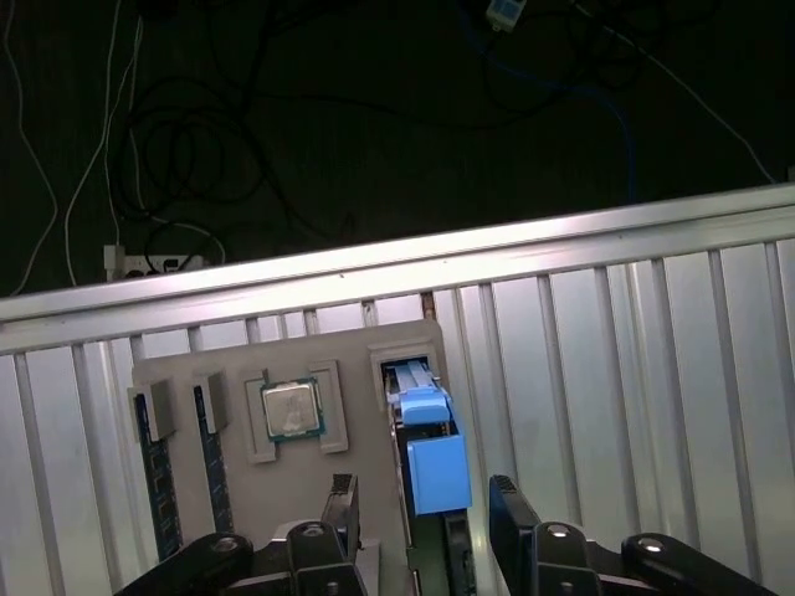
Jaw opening for the processor chip?
I'd put it at 34 mm.

What's the depth of the processor chip in this frame?
315 mm from the camera.

